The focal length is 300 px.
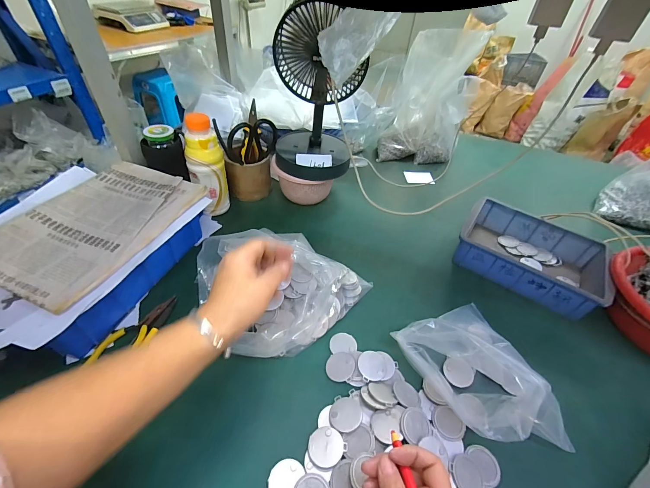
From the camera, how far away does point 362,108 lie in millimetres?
847

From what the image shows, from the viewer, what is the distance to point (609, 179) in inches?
31.49

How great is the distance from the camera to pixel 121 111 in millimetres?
516

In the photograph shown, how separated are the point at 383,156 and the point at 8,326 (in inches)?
32.15

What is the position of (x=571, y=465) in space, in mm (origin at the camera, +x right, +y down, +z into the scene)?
(301, 269, 366)

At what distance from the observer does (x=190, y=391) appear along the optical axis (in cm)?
39.8

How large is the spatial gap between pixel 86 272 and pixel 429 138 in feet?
2.86

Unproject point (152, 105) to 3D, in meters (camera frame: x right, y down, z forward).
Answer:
(-1.359, -1.095, 2.367)

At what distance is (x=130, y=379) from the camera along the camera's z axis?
24.3 centimetres

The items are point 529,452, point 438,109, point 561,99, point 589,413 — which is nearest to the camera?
point 529,452

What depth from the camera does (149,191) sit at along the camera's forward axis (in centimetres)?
51.4

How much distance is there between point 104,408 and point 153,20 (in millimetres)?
2458

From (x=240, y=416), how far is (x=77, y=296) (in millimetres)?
251

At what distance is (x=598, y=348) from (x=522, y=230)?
25.4cm

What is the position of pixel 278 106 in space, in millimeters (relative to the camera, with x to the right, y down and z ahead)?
(-115, -343, 748)

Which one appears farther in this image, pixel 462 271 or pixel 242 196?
pixel 242 196

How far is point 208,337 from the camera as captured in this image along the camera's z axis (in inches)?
10.84

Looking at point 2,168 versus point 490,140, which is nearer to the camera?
point 490,140

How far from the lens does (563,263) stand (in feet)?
2.02

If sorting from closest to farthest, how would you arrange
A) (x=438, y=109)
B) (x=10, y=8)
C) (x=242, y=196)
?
1. (x=242, y=196)
2. (x=438, y=109)
3. (x=10, y=8)

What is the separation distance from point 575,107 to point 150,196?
278.0cm

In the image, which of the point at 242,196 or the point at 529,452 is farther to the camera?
the point at 242,196

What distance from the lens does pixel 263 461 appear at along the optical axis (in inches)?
13.53
